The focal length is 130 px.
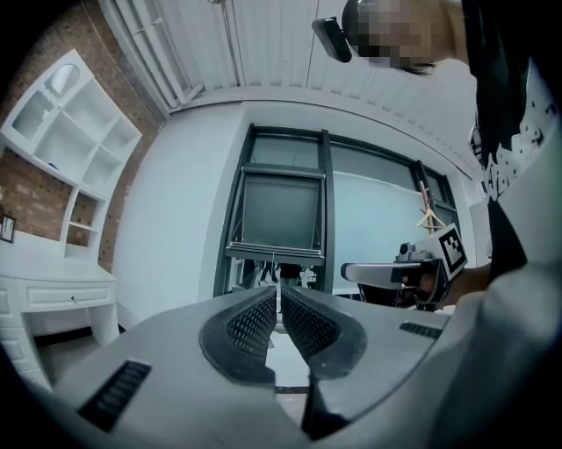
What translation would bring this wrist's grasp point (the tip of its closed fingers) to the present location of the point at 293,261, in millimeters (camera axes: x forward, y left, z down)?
(961, -112, 272)

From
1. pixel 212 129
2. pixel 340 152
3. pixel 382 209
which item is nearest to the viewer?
pixel 212 129

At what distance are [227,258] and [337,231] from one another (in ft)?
3.507

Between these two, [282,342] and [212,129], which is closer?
[282,342]

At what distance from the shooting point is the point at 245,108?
3.948ft

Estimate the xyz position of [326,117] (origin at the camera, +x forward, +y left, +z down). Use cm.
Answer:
(127.5, -55.3, -124.0)

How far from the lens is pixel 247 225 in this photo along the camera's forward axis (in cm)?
140.2

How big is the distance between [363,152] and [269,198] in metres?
1.472

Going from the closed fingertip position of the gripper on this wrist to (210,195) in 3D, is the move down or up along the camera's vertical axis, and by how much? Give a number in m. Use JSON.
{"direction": "up", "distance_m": 0.254}

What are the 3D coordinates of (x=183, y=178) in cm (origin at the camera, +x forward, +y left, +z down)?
(96.2, 82.5, -38.1)

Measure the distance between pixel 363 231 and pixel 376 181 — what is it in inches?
27.53

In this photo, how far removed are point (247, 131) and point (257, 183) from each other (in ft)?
2.296

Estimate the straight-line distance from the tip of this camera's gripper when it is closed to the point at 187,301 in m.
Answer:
1.015

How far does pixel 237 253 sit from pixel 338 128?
184.1cm

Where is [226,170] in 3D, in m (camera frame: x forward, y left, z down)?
(1.052, 0.448, -0.449)

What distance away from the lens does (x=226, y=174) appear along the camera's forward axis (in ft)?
3.445

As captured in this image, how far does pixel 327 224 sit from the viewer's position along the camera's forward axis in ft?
3.691

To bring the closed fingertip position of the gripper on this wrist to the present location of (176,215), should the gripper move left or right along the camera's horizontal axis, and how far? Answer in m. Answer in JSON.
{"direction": "left", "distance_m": 0.801}

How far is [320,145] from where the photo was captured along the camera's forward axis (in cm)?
149.7

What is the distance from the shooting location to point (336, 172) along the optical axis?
53.61 inches

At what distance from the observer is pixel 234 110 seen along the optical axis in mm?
1200

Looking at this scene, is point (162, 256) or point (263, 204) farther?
point (263, 204)

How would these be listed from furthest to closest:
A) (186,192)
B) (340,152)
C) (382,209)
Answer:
(340,152)
(382,209)
(186,192)

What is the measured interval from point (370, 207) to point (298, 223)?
819mm

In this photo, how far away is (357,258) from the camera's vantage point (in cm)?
115.4

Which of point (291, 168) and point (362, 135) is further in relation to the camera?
point (362, 135)

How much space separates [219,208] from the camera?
3.303 feet
